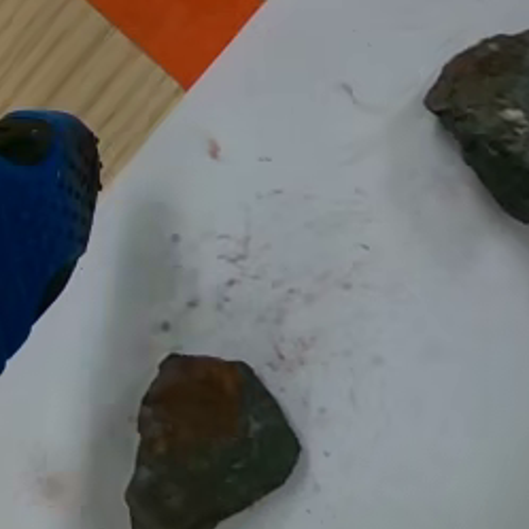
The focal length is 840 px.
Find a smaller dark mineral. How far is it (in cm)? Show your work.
Location: (217, 440)
Edge pixels: (126, 492), (267, 390)
Size in the image = √((267 - 126)² + (492 - 390)²) = 174 px
Real size ≈ 2.4 cm
Depth = focal length × real size / size in the image = 840 × 2.4 / 174 = 11.6 cm
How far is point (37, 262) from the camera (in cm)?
9.7
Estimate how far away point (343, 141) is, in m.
0.133
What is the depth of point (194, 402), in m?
0.119
